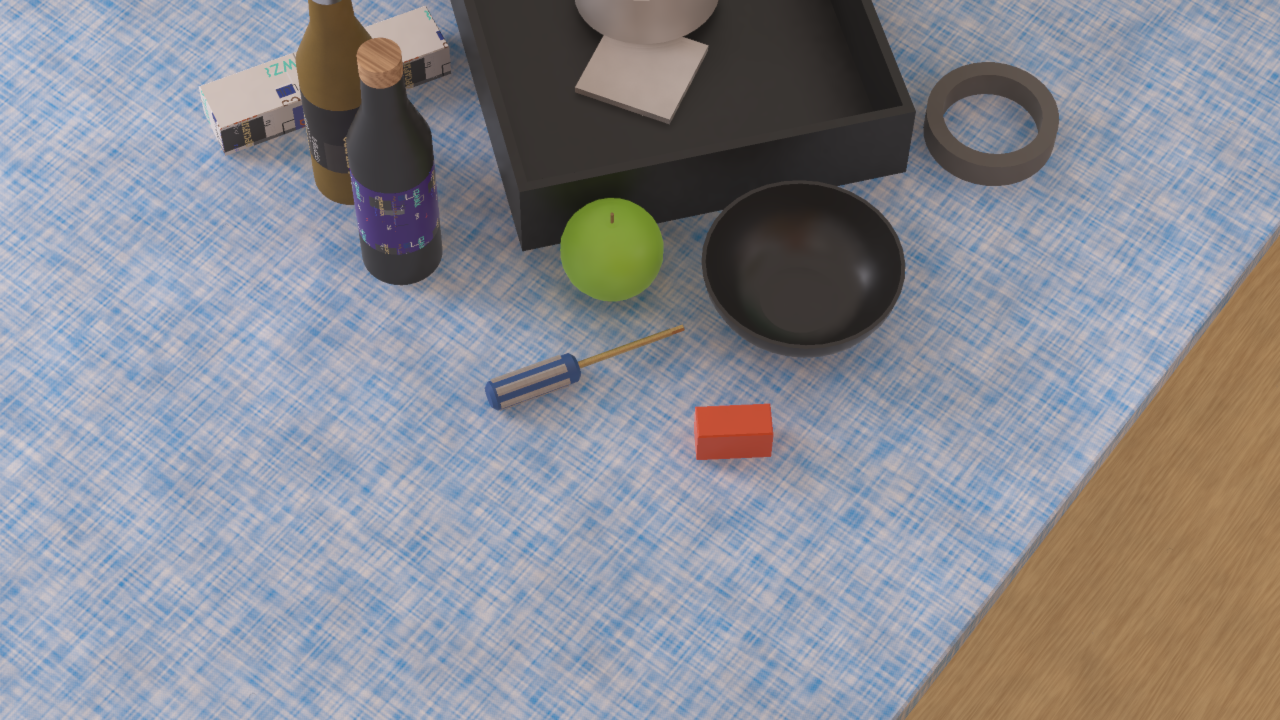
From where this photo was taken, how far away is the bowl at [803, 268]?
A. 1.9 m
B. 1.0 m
A. 1.9 m
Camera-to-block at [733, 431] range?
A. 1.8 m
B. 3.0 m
A. 1.8 m
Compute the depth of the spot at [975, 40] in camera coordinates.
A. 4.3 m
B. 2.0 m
B. 2.0 m
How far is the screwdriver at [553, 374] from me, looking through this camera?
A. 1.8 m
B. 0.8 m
A. 1.8 m
